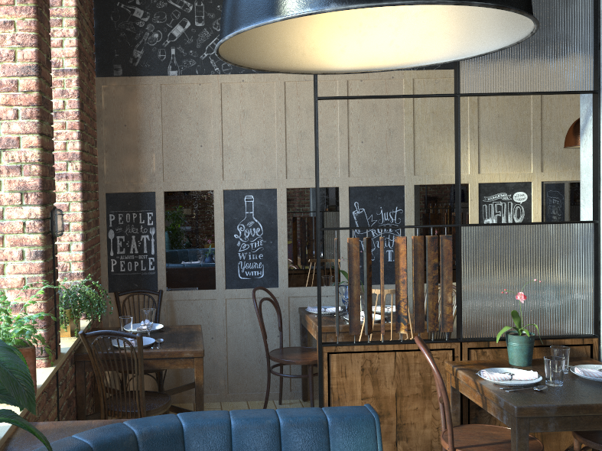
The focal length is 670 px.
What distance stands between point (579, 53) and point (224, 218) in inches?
102

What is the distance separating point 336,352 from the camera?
139 inches

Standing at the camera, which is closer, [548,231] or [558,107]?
[548,231]

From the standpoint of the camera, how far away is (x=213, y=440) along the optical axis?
2325mm

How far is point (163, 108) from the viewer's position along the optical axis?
5032 millimetres

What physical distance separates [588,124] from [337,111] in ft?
6.35

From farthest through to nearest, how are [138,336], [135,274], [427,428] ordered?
[135,274], [427,428], [138,336]

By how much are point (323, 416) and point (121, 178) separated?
3.12m

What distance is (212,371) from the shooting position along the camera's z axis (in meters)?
5.19

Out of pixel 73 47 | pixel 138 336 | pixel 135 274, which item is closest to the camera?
pixel 138 336

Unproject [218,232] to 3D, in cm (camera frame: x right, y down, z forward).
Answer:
(-63, 6, 514)

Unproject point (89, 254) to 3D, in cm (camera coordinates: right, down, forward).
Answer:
(-142, 19, 440)

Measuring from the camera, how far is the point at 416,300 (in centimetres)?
359

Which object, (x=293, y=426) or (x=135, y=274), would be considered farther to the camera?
(x=135, y=274)

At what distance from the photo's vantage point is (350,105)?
527 cm

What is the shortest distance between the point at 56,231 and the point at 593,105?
2.80m

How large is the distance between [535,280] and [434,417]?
0.86 meters

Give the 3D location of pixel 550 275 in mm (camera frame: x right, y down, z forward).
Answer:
(1276, 259, 3724)

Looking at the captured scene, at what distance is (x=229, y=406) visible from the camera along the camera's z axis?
5.11 metres

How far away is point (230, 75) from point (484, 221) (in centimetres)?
227

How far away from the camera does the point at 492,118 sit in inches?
215

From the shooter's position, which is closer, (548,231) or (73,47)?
(548,231)

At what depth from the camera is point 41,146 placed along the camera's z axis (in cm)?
299
